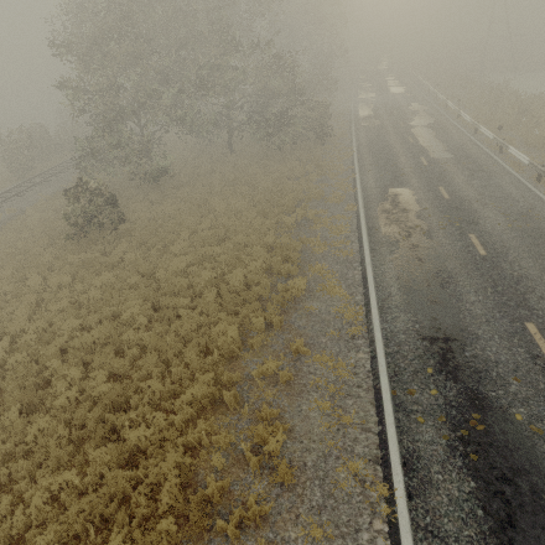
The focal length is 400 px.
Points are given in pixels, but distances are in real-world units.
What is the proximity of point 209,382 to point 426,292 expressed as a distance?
22.5 feet

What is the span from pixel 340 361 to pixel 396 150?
62.0 ft

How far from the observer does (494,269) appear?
42.8 ft

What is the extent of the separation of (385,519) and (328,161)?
21638 millimetres

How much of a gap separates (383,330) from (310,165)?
1525 centimetres

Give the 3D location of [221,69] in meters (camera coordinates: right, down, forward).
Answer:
(-2.98, -11.60, 21.71)

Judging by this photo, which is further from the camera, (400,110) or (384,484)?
(400,110)

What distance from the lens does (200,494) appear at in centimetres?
773

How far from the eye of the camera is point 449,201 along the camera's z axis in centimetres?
1784

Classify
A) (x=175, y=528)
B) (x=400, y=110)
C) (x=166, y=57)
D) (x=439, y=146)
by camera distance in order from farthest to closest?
1. (x=400, y=110)
2. (x=439, y=146)
3. (x=166, y=57)
4. (x=175, y=528)

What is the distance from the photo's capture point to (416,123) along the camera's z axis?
31227mm

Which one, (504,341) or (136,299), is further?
(136,299)

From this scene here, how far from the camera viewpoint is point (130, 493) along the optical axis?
7675 millimetres

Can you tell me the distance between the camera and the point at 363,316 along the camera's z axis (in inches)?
472

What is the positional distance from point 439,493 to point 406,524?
825 mm

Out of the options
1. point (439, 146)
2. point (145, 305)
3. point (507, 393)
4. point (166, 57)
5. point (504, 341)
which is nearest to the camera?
point (507, 393)

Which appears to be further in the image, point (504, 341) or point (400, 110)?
point (400, 110)

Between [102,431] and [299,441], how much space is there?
4.32 meters

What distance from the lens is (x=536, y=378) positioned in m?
9.35

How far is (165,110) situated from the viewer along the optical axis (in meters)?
21.6

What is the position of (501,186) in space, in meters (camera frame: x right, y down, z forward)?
(10.22, -3.98, 18.87)
